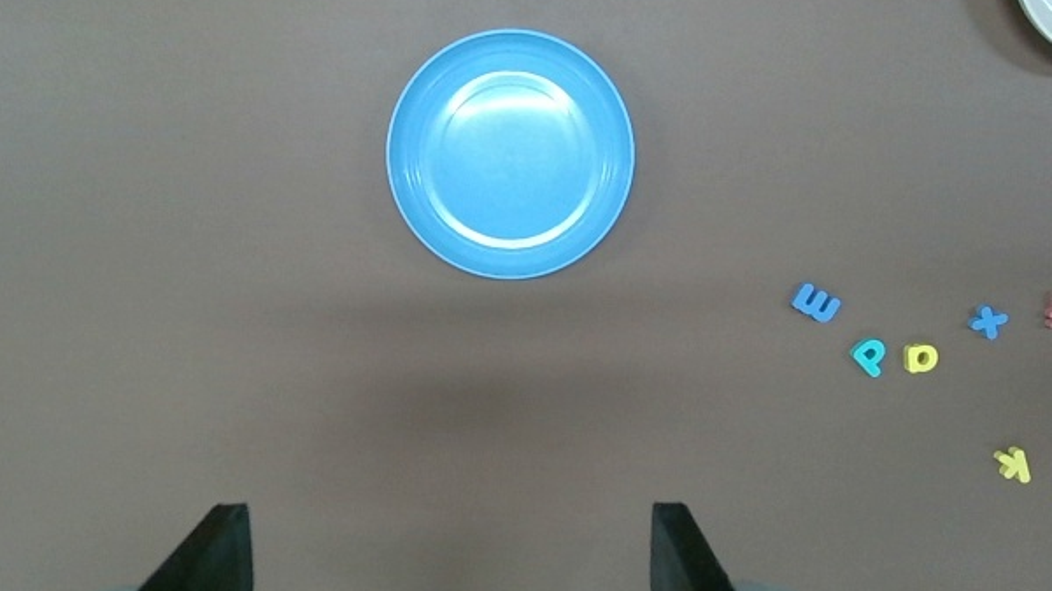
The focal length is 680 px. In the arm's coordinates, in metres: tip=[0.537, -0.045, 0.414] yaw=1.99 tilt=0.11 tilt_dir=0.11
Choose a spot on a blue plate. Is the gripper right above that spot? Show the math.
Blue plate: pixel (512, 141)
Where the gripper would land: (500, 240)
Error right in the picture: about 0.011 m
Error up in the picture: about 0.081 m
Picture right, in the arm's axes = (cos(yaw), sin(yaw)) = (cos(1.99), sin(1.99)) = (-0.407, 0.913)
Picture up, in the arm's axes = (-sin(yaw), cos(yaw)) = (-0.913, -0.407)
Move = error right * picture right + error up * picture up = 0.011 * (-0.407, 0.913) + 0.081 * (-0.913, -0.407) = (-0.078, -0.023) m
Goal = tip + move = (0.537, -0.045) + (-0.078, -0.023) = (0.459, -0.068) m
Length of the move = sqrt((-0.078)^2 + (-0.023)^2) = 0.081 m
Lined up (within 0.02 m)? 0.081 >= 0.02, so no
